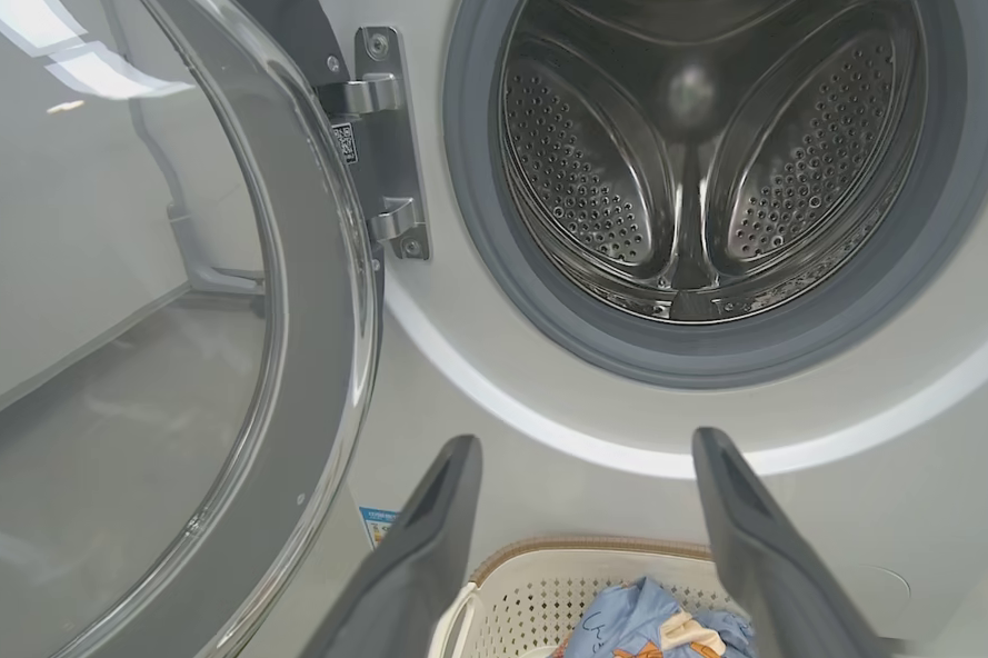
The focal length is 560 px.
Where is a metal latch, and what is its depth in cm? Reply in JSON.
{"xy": [369, 109], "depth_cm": 32.1}
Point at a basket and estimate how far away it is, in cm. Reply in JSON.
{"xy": [512, 615], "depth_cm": 49.8}
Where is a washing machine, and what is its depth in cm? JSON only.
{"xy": [379, 209], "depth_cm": 35.1}
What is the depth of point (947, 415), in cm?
38.6
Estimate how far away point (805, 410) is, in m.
0.423
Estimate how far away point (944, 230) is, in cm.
33.9
